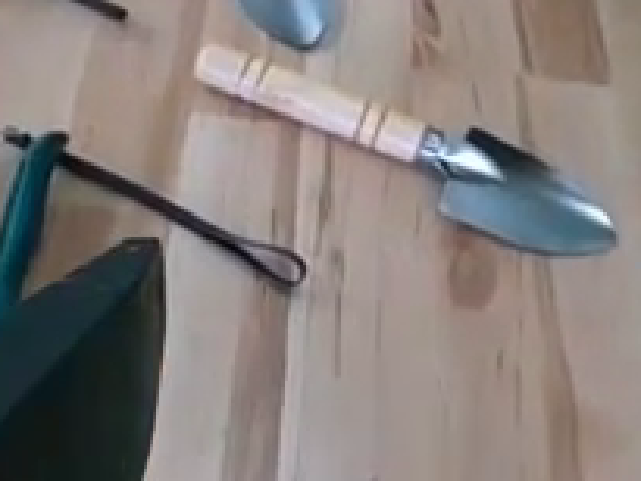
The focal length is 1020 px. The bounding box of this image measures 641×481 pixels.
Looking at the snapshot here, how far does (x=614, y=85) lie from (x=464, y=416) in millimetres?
177

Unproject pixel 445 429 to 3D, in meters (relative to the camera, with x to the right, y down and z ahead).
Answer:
(0.041, 0.061, 0.342)

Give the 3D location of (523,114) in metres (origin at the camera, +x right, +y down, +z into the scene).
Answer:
(0.085, -0.054, 0.423)

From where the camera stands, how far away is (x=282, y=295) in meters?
0.360

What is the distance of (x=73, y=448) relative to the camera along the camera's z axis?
0.264ft

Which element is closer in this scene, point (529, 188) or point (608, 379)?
point (608, 379)

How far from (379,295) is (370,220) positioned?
0.032 meters

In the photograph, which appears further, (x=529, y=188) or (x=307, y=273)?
(x=529, y=188)

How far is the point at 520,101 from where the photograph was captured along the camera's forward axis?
0.428 metres

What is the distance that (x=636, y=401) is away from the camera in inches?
14.11

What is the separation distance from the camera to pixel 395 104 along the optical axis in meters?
0.416

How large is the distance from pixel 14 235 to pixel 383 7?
0.196m

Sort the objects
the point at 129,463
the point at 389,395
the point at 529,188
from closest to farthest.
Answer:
1. the point at 129,463
2. the point at 389,395
3. the point at 529,188

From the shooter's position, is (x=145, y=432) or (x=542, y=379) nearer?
(x=145, y=432)

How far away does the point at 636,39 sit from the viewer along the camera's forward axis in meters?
0.459

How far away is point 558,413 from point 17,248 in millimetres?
190

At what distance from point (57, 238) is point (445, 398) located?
145 millimetres

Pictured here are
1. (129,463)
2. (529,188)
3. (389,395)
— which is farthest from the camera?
(529,188)

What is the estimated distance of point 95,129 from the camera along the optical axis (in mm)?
386

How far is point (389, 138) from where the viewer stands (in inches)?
15.45

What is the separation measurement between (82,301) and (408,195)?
307 mm

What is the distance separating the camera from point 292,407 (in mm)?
338

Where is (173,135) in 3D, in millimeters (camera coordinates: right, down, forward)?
(-57, -41, 390)
